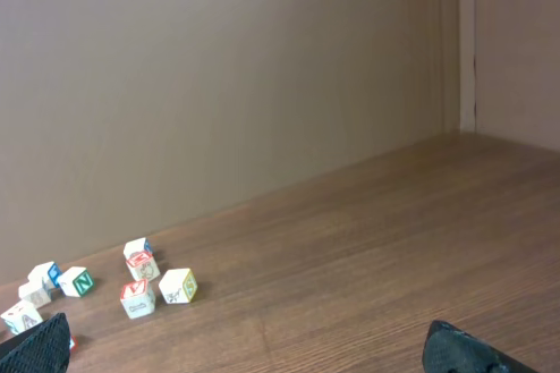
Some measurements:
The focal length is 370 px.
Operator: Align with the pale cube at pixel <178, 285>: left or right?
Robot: Left
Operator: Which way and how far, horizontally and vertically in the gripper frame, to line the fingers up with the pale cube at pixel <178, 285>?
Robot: 81 mm to the left; 190 mm down
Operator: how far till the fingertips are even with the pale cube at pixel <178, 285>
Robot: 274 mm
